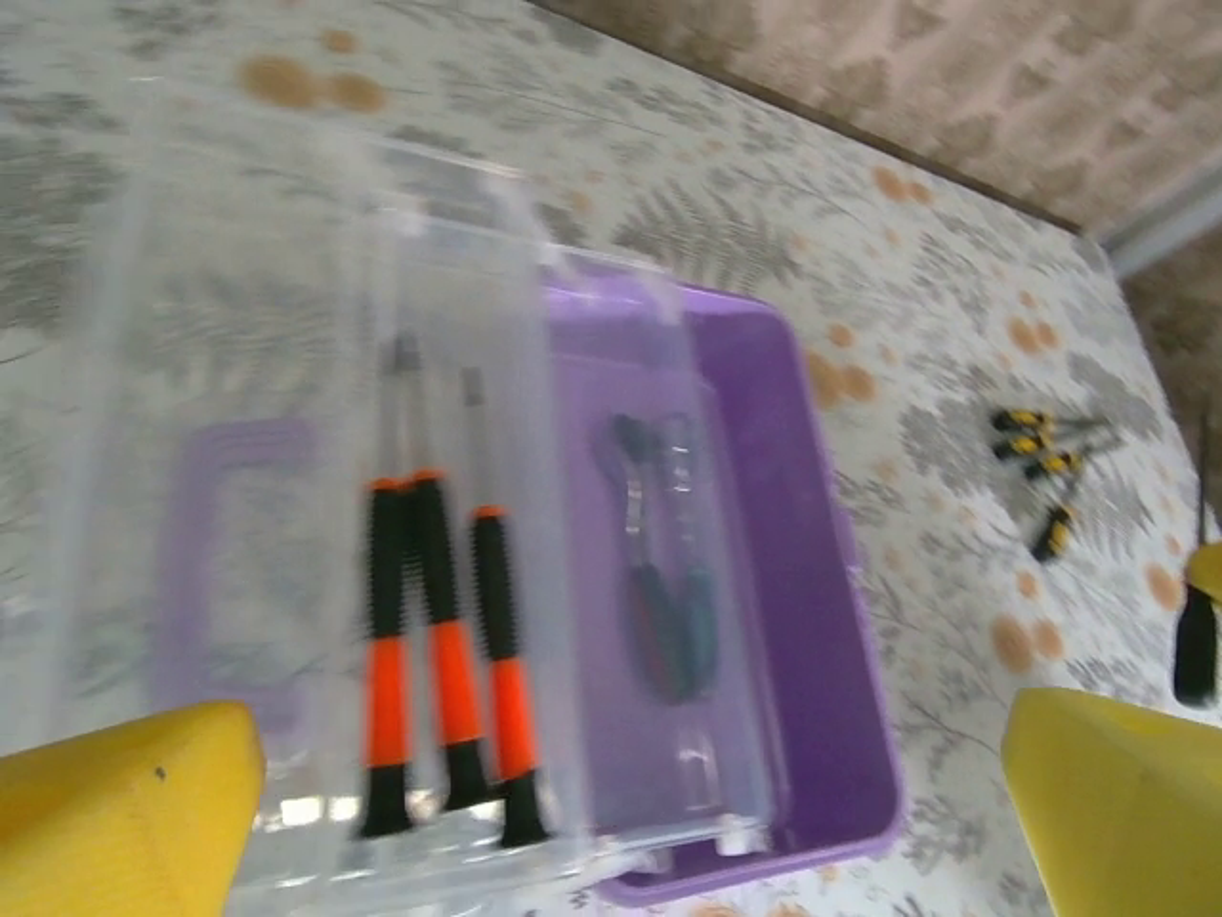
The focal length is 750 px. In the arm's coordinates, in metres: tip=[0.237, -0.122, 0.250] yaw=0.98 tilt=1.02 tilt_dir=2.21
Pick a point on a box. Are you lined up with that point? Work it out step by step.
Box: at (821, 633)
Going straight down, the gripper lands at: (414, 791)
Error right in the image ≈ 0.199 m
Error up in the image ≈ 0.077 m
Image right, in the arm's axes = (cos(yaw), sin(yaw)) = (cos(0.98), sin(0.98)) = (0.557, 0.830)
Image up, in the arm's axes = (-sin(yaw), cos(yaw)) = (-0.830, 0.557)
Move = error right × image right + error up × image up = 0.199 × (0.557, 0.830) + 0.077 × (-0.830, 0.557) = (0.047, 0.208) m
New position = tip + move = (0.237, -0.122) + (0.047, 0.208) = (0.284, 0.086) m
Length of the move = √(0.047² + 0.208²) = 0.213 m
Lined up (within 0.02 m)? 0.213 ≥ 0.02, so no
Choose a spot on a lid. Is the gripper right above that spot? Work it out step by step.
Lid: at (251, 383)
Going straight down, the gripper lands at: (414, 791)
Error right in the image ≈ -0.064 m
Error up in the image ≈ 0.173 m
Image right, in the arm's axes = (cos(yaw), sin(yaw)) = (cos(0.98), sin(0.98)) = (0.557, 0.830)
Image up, in the arm's axes = (-sin(yaw), cos(yaw)) = (-0.830, 0.557)
Move = error right × image right + error up × image up = -0.064 × (0.557, 0.830) + 0.173 × (-0.830, 0.557) = (-0.179, 0.043) m
New position = tip + move = (0.237, -0.122) + (-0.179, 0.043) = (0.058, -0.079) m
Length of the move = √((-0.179)² + 0.043²) = 0.184 m
Lined up (within 0.02 m)? 0.184 ≥ 0.02, so no
